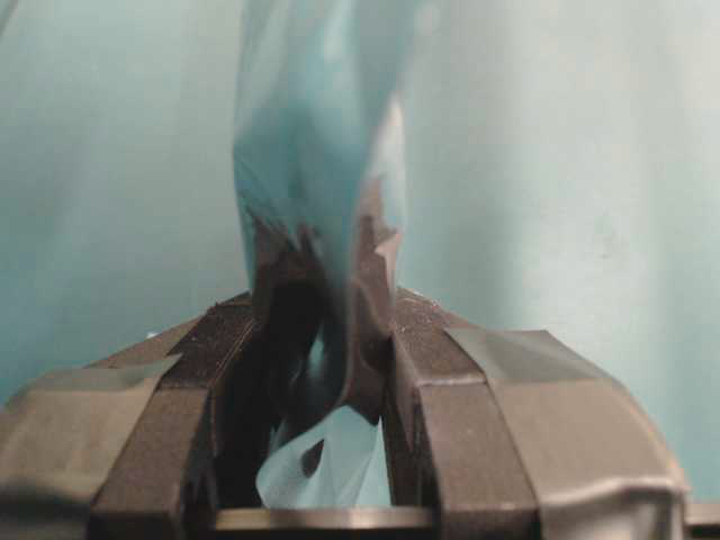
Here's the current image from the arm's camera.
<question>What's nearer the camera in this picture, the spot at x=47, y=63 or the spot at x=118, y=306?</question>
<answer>spot at x=118, y=306</answer>
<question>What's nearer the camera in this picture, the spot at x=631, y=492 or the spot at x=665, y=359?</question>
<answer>spot at x=631, y=492</answer>
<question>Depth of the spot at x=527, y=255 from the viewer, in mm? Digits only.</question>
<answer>227</answer>
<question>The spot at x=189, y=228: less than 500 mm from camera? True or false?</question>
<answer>True</answer>
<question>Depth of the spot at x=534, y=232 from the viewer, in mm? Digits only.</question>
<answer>230</answer>
